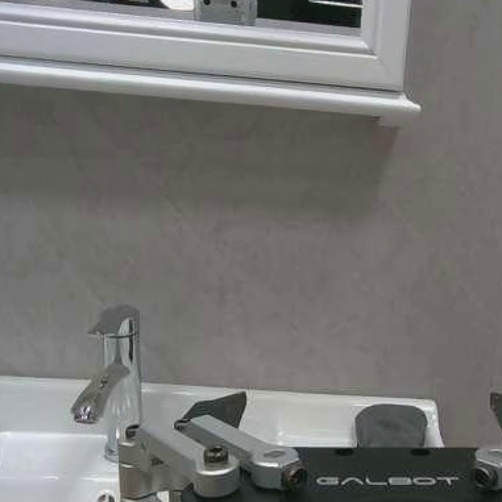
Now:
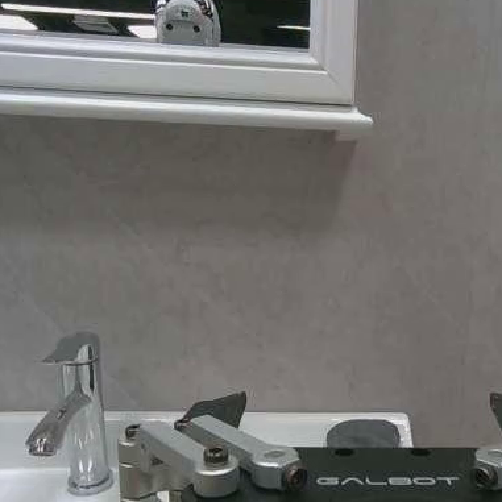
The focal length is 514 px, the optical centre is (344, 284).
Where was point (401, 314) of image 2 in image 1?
[434, 302]
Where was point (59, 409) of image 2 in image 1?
[101, 379]
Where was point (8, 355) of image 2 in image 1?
[50, 324]
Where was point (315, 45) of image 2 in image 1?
[366, 29]
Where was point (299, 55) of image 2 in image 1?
[348, 39]
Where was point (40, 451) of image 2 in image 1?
[84, 419]
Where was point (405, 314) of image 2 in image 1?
[438, 302]
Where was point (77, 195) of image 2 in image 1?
[120, 171]
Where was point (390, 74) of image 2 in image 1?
[437, 60]
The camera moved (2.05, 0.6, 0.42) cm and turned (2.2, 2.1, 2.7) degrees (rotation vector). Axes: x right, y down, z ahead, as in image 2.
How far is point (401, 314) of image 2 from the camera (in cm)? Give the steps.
Match in image 1: (434, 302)
Lens distortion: small
With the camera's turn undone = (434, 302) rotated by (-2.2, -2.1, -2.7) degrees = (416, 318)
Shift in x = 416 - 401 = 15 px
Pixels from centre = 416 - 344 = 72 px
Depth = (focal length × move right - pixels from centre × move ahead) / shift = (514 × 2.05 - 72 × 0.42) / 15 = (1053.7 - 30.24) / 15 = 1023.46 / 15 = 68.2 cm
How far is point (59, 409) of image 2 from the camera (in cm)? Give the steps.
Match in image 1: (101, 379)
Lens distortion: small
With the camera's turn undone = (101, 379) rotated by (-2.2, -2.1, -2.7) degrees = (81, 414)
Shift in x = 81 - 59 = 22 px
Pixels from centre = 81 - 344 = -263 px
Depth = (focal length × move right - pixels from centre × move ahead) / shift = (514 × 2.05 - (-263) × 0.42) / 22 = (1053.7 - (-110.46)) / 22 = 1164.16 / 22 = 52.9 cm
